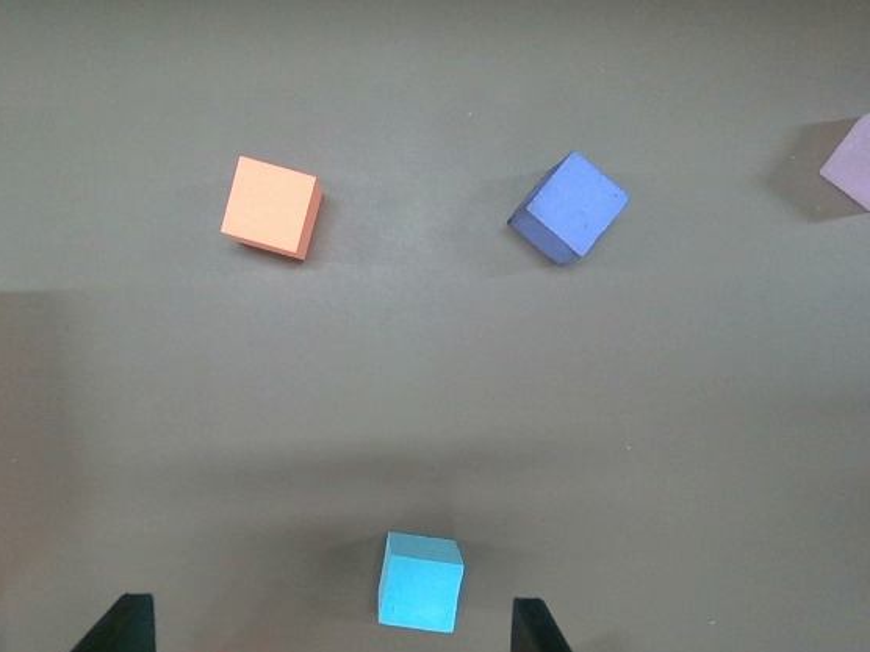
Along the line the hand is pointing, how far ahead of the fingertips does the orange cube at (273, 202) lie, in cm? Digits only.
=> 30.3
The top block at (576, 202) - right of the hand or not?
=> Yes
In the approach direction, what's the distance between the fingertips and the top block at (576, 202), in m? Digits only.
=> 0.310
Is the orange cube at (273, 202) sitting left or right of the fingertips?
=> left
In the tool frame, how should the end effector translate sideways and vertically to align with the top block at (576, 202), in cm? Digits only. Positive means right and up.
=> [16.3, 17.2]
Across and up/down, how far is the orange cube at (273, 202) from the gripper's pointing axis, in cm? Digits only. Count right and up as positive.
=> [-6.6, 17.0]
